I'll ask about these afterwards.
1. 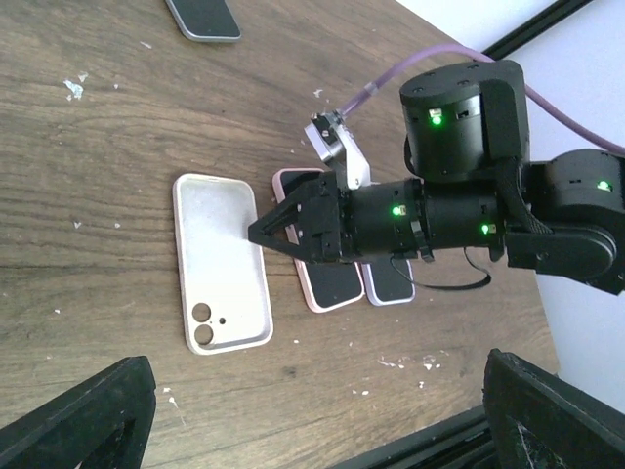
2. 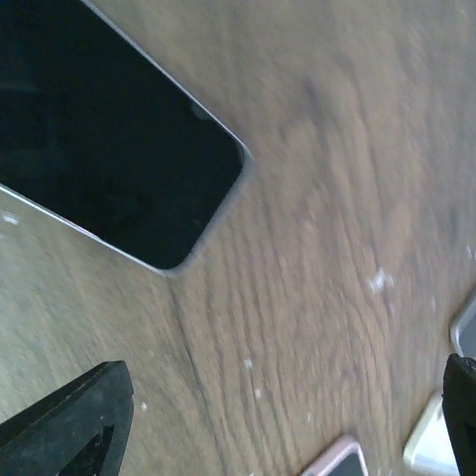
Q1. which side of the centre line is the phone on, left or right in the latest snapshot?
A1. Left

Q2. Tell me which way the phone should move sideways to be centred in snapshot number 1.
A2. Right

